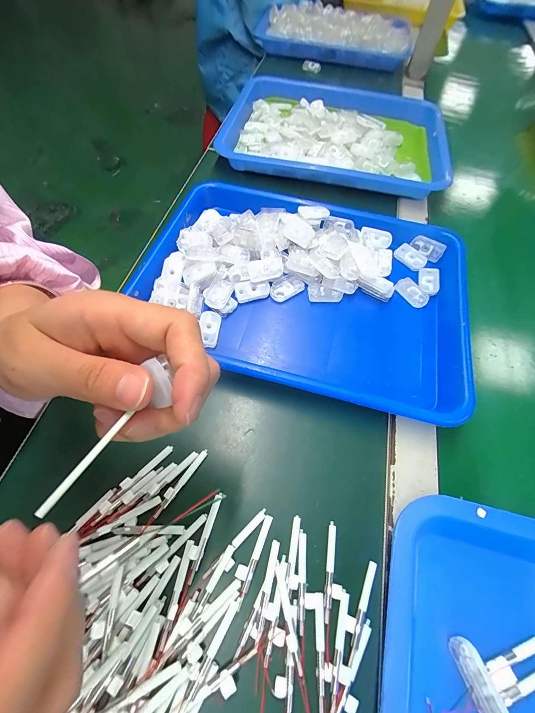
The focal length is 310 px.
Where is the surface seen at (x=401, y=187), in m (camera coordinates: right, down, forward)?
(0.179, -0.226, 0.414)

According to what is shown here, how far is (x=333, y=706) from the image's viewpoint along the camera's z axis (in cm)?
18.2

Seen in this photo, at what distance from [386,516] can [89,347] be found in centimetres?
23.8

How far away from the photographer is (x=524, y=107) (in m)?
0.831

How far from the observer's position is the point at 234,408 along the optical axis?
278mm

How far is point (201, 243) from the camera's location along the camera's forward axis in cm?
33.8

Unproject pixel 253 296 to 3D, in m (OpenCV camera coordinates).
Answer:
(-0.015, -0.063, 0.327)

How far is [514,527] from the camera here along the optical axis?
0.205 m

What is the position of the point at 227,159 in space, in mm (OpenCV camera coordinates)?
(-57, -283, 444)

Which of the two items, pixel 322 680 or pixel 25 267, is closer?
pixel 322 680

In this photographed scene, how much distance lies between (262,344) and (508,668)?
0.907 ft

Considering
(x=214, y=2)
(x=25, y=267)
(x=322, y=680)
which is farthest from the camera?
(x=214, y=2)

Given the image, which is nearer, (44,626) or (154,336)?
(44,626)

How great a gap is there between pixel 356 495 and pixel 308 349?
135 mm

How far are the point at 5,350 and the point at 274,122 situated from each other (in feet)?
1.745

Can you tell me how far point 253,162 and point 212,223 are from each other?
14.0 centimetres

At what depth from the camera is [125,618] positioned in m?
0.197

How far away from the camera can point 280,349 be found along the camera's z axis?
0.998 ft

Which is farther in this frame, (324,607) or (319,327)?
(319,327)

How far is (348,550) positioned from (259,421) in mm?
117

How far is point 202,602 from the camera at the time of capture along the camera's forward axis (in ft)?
0.672

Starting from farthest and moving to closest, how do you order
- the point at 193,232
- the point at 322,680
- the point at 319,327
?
the point at 193,232 > the point at 319,327 > the point at 322,680

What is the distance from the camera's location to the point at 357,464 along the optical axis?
0.260 metres
